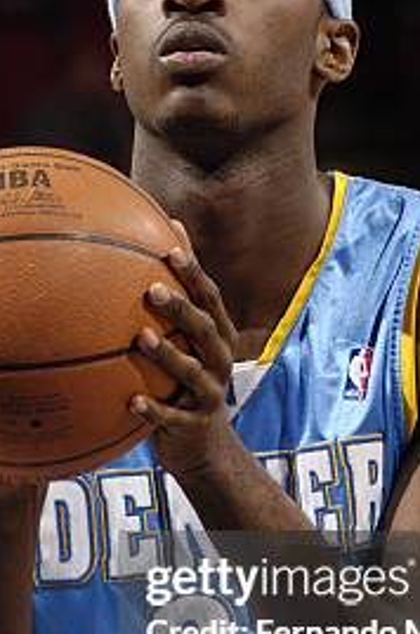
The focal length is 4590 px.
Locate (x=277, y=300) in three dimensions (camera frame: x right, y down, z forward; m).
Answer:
(0.09, -0.02, 6.04)

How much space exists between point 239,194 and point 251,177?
28mm

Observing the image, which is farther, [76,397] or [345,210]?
[345,210]

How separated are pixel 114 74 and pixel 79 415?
163 cm

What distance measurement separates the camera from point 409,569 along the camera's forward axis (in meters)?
5.38

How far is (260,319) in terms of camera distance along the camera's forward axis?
19.7 ft

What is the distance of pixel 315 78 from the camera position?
616 cm

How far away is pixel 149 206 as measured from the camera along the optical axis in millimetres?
4994

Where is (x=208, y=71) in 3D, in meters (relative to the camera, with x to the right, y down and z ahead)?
(0.00, -0.30, 5.69)

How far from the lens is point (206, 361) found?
15.3ft

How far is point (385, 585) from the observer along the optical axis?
17.3 feet

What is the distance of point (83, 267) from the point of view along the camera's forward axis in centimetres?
474

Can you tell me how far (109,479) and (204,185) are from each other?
1.36 feet

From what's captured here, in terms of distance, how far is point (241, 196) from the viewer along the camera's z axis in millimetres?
5927

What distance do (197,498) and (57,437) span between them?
0.65 ft

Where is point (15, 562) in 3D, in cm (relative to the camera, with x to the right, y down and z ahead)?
(-21, 27, 503)

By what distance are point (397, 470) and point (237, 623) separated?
279 mm

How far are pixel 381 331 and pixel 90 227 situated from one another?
1057 millimetres

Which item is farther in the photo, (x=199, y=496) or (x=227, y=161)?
(x=227, y=161)

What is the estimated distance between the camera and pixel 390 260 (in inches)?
237

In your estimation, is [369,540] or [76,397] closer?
[76,397]
